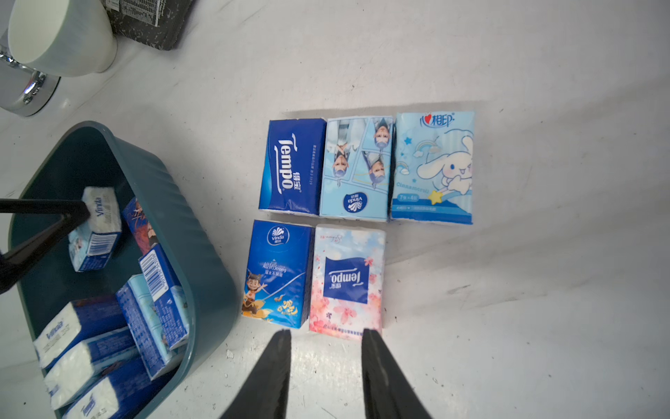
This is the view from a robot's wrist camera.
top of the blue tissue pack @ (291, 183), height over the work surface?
Its top is 1.2 inches up.
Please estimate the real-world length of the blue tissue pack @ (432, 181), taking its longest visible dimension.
Probably 2.8 inches.
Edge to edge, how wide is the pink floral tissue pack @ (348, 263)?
Approximately 2.0 inches.
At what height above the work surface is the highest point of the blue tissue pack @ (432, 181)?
It reaches 1.2 inches.
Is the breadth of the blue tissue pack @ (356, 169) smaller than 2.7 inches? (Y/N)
Y
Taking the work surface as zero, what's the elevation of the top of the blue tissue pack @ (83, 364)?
It reaches 3.0 inches.
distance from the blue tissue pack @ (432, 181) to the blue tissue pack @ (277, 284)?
Straight line: 5.3 inches.
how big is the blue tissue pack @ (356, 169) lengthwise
It's about 2.8 inches long.
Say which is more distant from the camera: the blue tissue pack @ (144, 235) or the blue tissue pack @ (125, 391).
My answer is the blue tissue pack @ (144, 235).
